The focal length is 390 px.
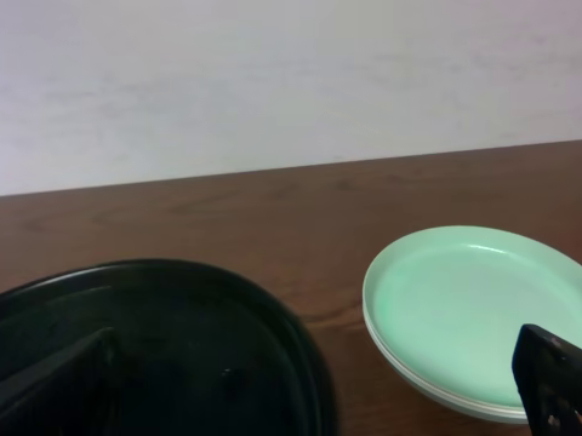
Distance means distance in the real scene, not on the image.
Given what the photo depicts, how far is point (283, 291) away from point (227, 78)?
32.8 centimetres

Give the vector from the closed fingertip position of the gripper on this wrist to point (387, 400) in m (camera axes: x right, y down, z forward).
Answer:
(0.061, 0.090, 0.170)

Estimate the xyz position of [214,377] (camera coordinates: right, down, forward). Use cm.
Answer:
(-5.6, 11.8, 29.4)

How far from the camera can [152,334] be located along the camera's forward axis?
1.103 ft

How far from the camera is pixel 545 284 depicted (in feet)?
1.076

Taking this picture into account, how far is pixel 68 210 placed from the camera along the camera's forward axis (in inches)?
22.07

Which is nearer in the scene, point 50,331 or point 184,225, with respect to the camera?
point 50,331

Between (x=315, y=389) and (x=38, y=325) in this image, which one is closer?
(x=315, y=389)

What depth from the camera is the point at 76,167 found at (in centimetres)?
60.7

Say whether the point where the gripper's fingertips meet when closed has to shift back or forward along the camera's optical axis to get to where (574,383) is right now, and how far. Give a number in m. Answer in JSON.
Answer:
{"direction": "back", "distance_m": 0.030}

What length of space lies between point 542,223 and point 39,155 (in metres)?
0.683

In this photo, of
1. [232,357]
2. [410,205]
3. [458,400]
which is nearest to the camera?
[458,400]

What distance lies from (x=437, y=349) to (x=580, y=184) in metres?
0.374

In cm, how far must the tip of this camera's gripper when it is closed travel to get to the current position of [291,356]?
21.3

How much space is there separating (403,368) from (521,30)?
0.525 metres

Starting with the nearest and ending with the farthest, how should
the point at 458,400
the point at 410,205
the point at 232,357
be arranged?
the point at 458,400 < the point at 232,357 < the point at 410,205

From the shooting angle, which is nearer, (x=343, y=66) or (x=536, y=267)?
(x=536, y=267)

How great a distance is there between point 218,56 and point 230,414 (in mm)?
445

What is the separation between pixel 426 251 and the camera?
370 millimetres

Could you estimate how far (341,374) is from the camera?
287mm

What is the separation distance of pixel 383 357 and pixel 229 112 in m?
0.413

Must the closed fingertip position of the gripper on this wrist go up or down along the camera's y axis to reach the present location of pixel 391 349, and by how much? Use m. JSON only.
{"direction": "down", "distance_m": 0.059}

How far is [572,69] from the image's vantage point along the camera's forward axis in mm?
567

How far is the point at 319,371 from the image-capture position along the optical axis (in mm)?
276

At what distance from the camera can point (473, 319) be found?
0.312 metres

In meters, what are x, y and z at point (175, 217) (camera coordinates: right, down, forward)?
(-0.149, -0.001, 0.518)

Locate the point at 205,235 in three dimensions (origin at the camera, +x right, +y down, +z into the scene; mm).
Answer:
(-100, 21, 473)
